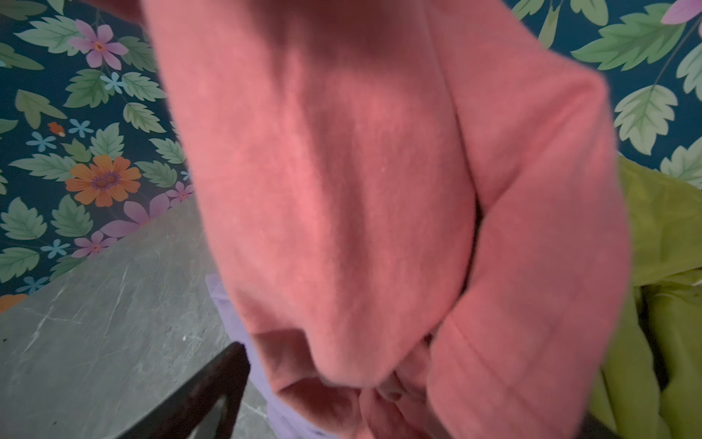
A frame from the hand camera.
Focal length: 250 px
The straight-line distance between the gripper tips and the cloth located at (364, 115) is 0.081 metres.
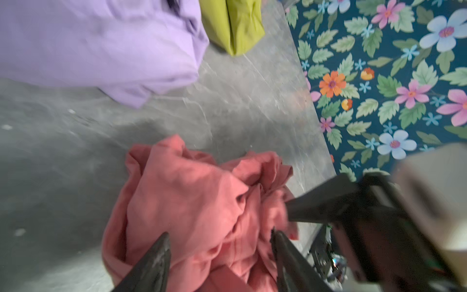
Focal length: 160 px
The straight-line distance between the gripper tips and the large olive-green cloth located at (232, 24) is 0.277 metres.
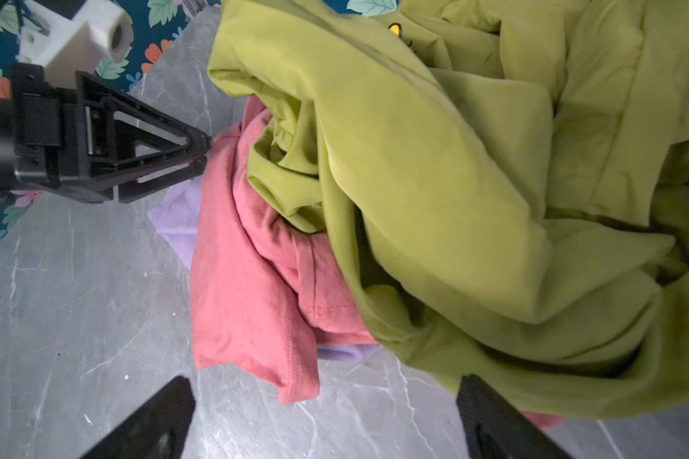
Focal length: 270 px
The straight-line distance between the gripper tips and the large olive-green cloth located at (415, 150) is 0.087 metres.
